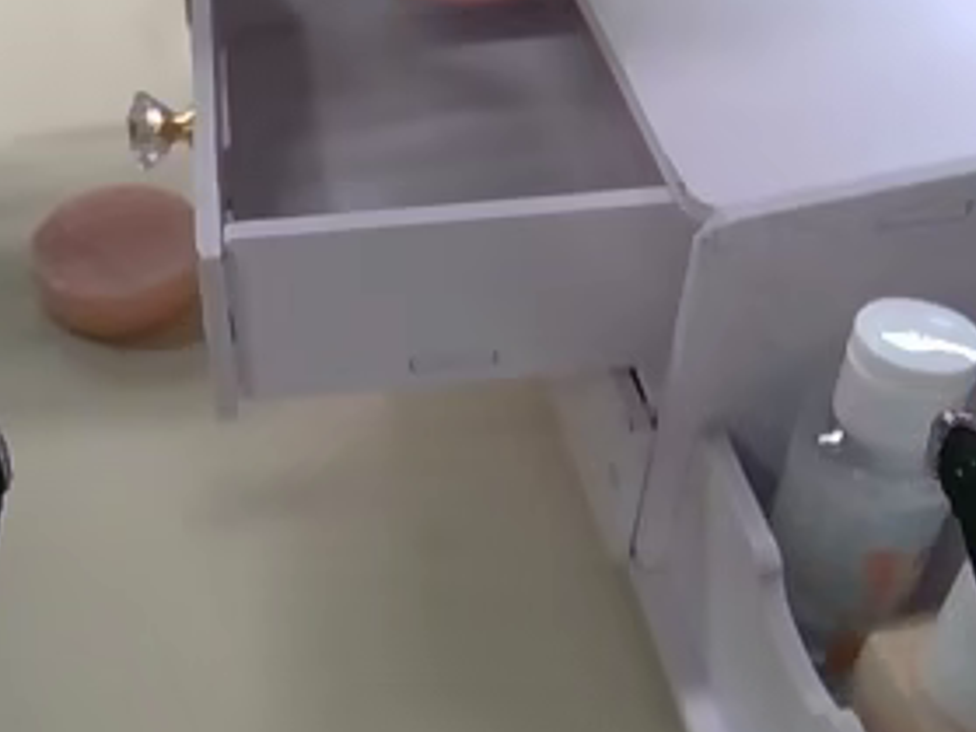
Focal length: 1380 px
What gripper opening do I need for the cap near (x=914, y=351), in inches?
0.8 inches
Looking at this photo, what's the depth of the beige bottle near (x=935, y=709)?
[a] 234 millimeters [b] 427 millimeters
a
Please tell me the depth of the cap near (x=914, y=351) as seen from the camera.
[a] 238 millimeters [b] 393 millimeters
a
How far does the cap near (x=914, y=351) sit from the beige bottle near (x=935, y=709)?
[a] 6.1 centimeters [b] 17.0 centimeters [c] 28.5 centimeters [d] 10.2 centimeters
a
